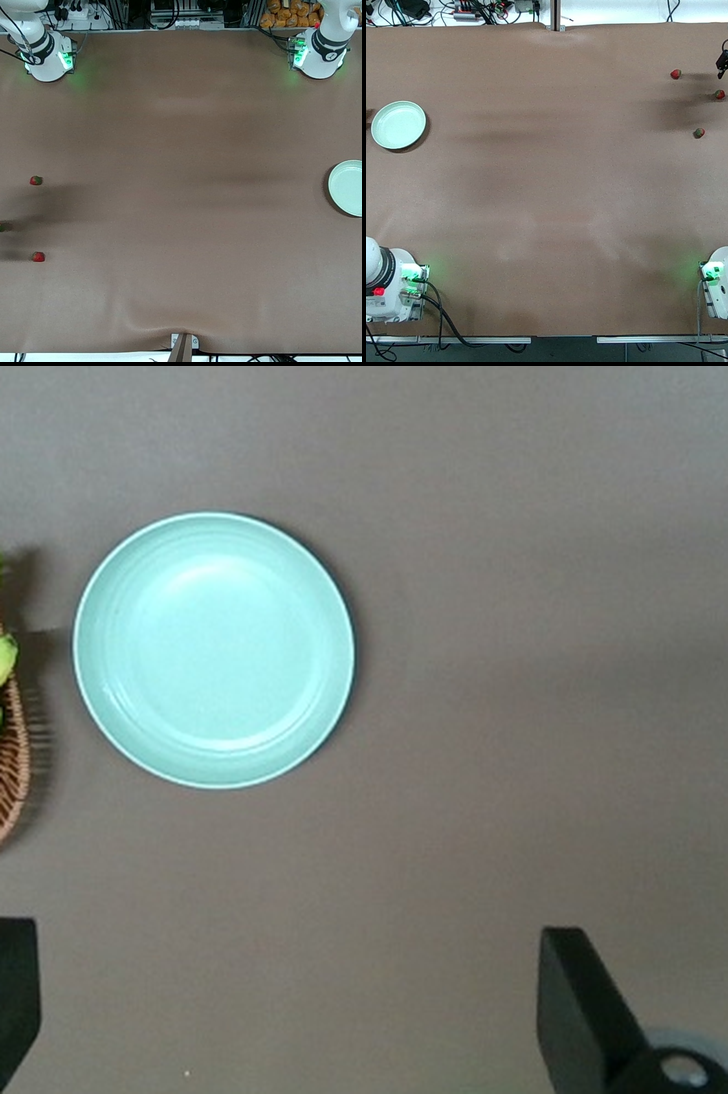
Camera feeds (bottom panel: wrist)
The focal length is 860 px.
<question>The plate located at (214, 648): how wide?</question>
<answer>About 7.8in.</answer>
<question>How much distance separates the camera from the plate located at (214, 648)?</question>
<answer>24.4in or so.</answer>
